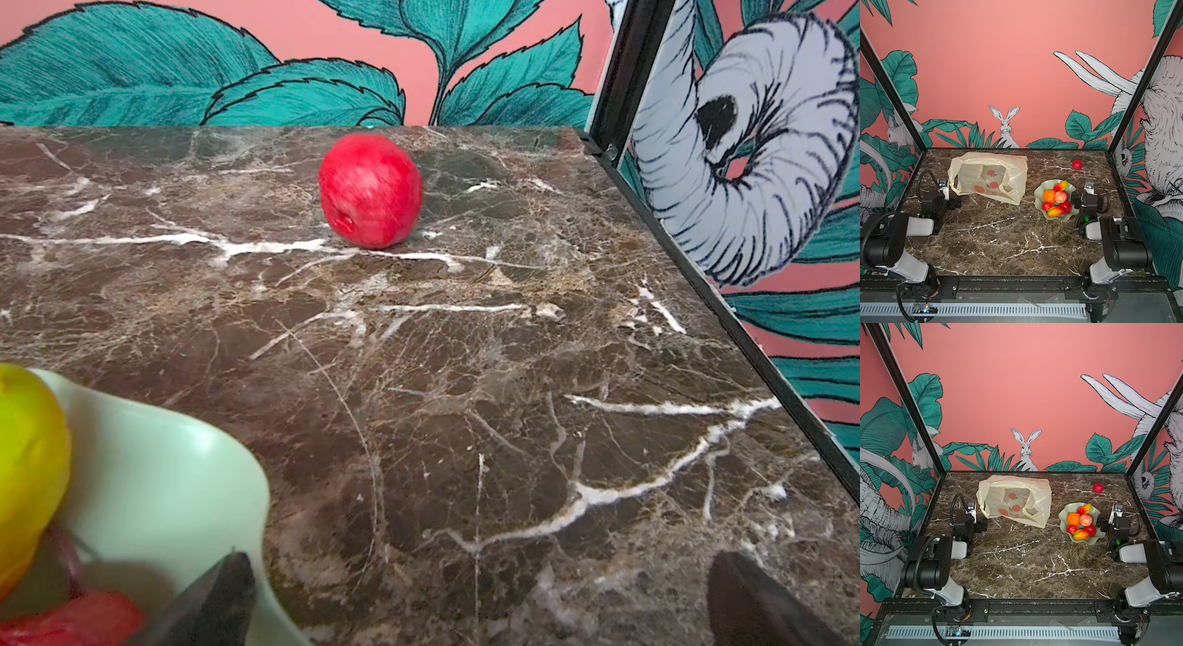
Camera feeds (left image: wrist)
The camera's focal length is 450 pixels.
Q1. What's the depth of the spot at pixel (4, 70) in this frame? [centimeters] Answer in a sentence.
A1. Its depth is about 36.2 cm.

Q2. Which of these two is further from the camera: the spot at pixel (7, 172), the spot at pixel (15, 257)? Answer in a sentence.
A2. The spot at pixel (7, 172) sits farther back.

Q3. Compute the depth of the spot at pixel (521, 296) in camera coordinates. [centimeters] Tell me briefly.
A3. About 26.5 cm from the camera.

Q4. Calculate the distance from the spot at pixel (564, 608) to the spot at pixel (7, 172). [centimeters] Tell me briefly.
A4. Looks like 39.9 cm.

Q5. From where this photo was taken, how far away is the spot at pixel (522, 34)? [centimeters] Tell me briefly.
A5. 38.8 cm.

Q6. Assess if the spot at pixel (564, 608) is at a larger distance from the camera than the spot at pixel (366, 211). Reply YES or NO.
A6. NO

